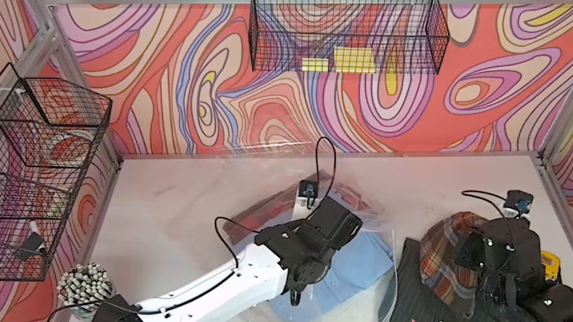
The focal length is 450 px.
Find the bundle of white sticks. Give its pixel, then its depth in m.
(82, 284), 0.774 m
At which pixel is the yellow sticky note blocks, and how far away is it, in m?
(347, 61), 0.847 m
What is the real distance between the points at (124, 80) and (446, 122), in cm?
81.5
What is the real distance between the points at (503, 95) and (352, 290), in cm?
63.1
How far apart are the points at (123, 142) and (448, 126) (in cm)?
87.5
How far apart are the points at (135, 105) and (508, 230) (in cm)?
92.6
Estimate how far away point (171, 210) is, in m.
1.116
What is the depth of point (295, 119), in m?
1.190
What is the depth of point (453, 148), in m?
1.270
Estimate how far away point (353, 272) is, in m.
0.970
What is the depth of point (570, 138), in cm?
118.5
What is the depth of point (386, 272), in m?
0.966
